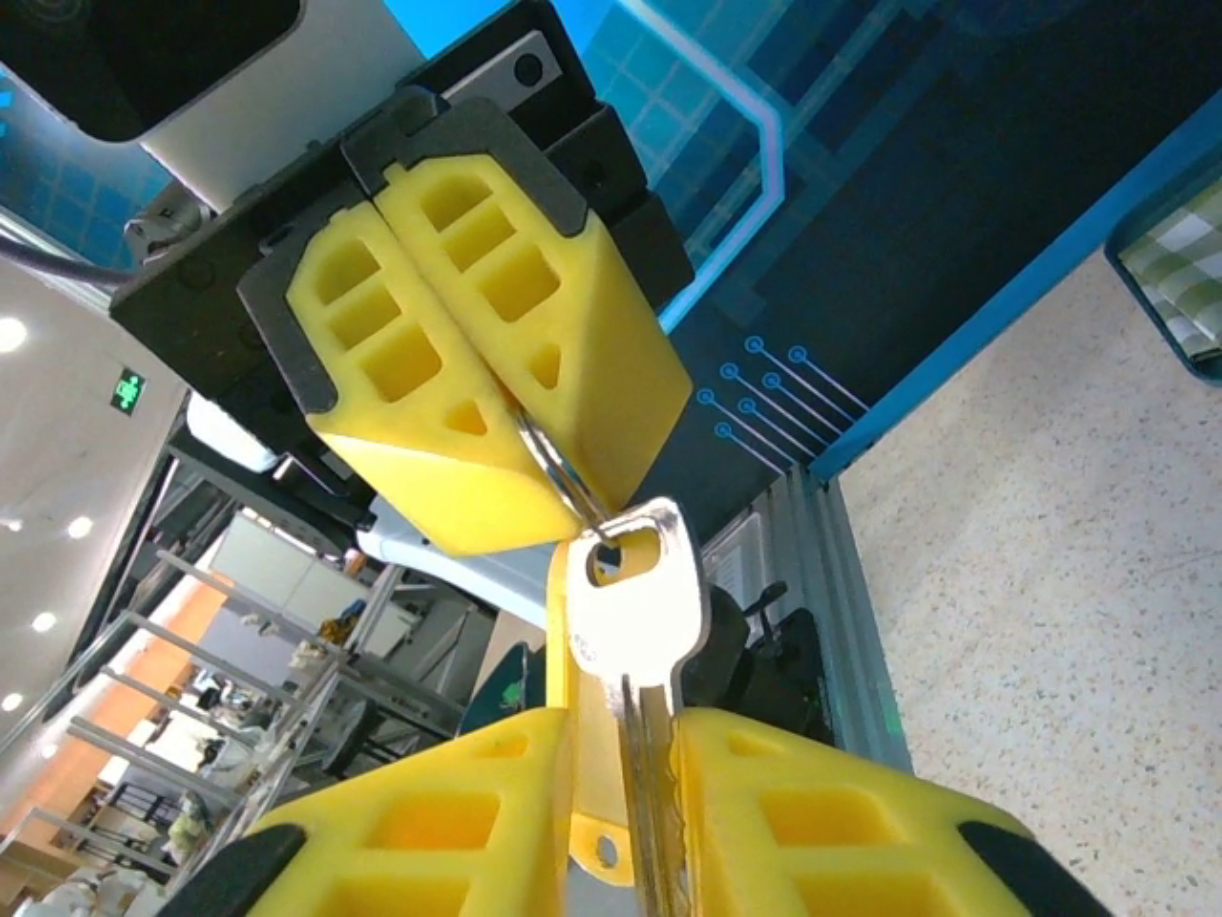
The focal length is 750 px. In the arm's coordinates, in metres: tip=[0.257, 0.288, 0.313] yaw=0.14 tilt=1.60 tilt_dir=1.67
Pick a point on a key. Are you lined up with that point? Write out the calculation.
Key: pixel (638, 619)
Spot straight below the gripper: (643, 755)
Error right in the image ≈ 0.011 m
Error up in the image ≈ 0.009 m
Image right, in the arm's axes = (cos(yaw), sin(yaw)) = (cos(0.14), sin(0.14)) = (0.990, 0.140)
Image up, in the arm's axes = (-sin(yaw), cos(yaw)) = (-0.140, 0.990)
Move = error right × image right + error up × image up = 0.011 × (0.990, 0.140) + 0.009 × (-0.140, 0.990) = (0.010, 0.010) m
Target = tip + move = (0.257, 0.288) + (0.010, 0.010) = (0.267, 0.298) m
Distance to move = √(0.010² + 0.010²) = 0.014 m
Lined up (within 0.02 m)? 0.014 < 0.02, so yes
